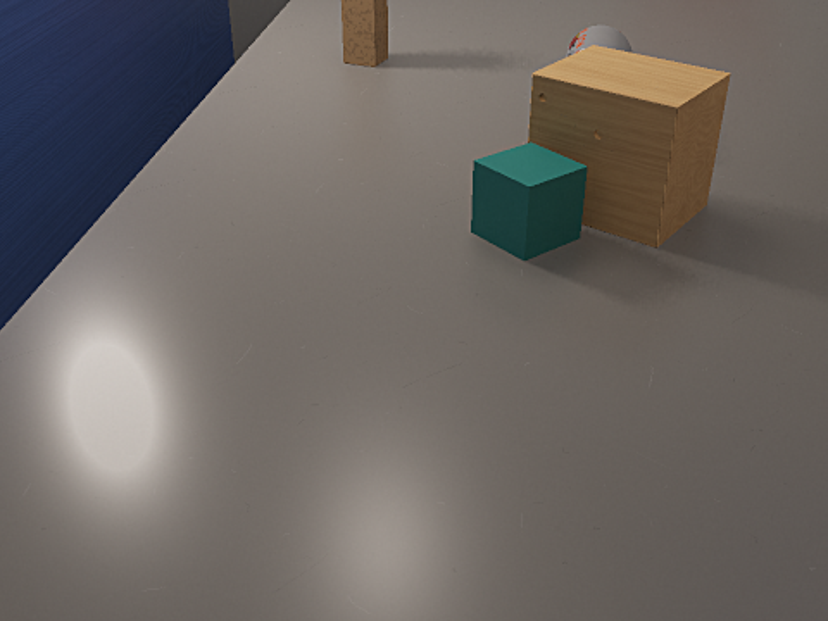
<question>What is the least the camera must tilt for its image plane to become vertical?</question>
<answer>approx. 32°</answer>
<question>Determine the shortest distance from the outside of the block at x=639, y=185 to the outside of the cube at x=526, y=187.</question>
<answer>approx. 5 mm</answer>
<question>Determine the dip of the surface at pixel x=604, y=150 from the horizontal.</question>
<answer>approx. 90°</answer>
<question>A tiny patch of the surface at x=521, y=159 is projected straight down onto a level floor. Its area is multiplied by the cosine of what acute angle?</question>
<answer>approx. 0°</answer>
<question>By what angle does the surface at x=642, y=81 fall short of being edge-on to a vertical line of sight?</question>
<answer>approx. 90°</answer>
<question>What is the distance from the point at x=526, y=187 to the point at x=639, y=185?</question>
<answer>approx. 71 mm</answer>
